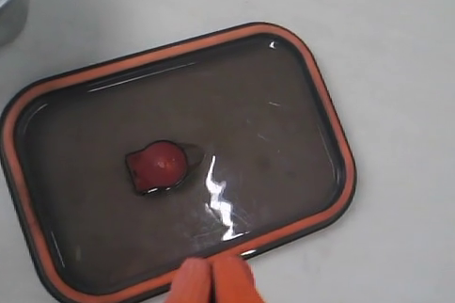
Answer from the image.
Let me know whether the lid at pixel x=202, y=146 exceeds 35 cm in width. Nope.
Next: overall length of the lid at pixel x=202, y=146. 22.2 cm.
